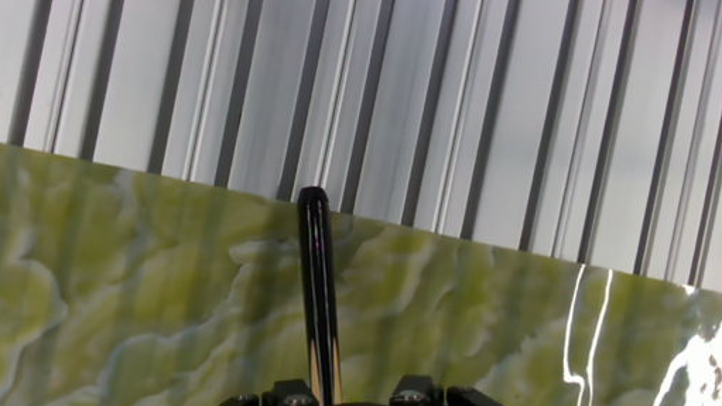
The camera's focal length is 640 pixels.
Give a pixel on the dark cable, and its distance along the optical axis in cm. I can't see the dark cable here.
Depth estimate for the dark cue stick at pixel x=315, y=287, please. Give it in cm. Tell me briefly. Estimated at 38.0 centimetres.
